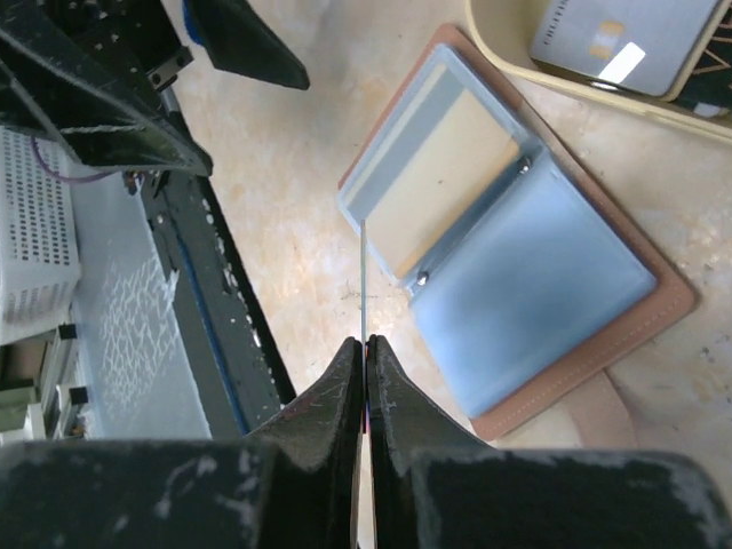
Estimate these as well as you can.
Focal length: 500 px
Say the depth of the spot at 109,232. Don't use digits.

Sixty-seven centimetres

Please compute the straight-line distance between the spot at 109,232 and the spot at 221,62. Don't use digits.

Forty-six centimetres

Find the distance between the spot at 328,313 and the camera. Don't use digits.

Thirty-one centimetres

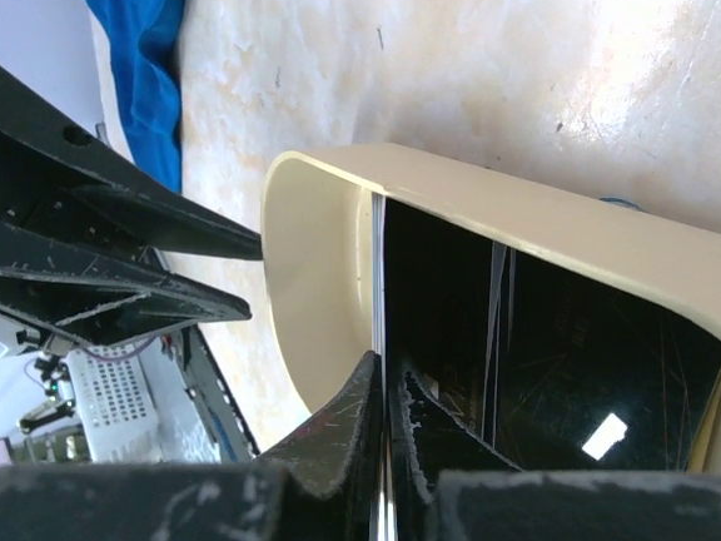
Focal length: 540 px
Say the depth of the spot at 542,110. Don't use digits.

Fourteen centimetres

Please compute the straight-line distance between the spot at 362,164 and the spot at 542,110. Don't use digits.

Five centimetres

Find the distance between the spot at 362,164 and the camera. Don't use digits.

Fourteen centimetres

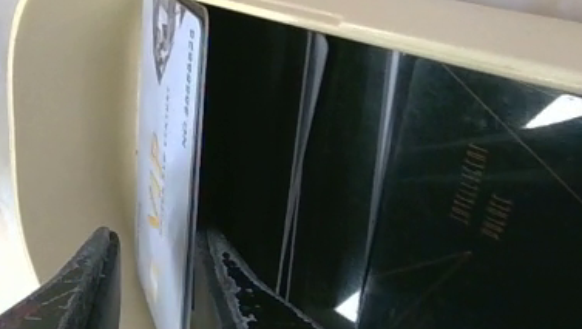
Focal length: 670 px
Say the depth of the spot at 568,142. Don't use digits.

Eleven centimetres

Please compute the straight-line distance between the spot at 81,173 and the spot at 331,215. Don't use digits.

Eight centimetres

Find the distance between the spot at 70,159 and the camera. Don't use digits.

Eighteen centimetres

